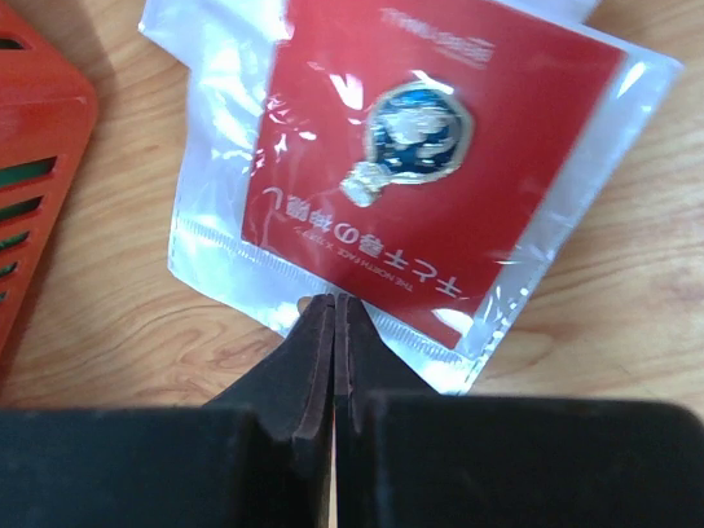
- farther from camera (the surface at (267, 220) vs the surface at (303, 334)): the surface at (267, 220)
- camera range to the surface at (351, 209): 13.0 centimetres
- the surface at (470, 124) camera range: 11.3 centimetres
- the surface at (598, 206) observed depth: 11.9 centimetres
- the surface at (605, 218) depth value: 11.9 centimetres
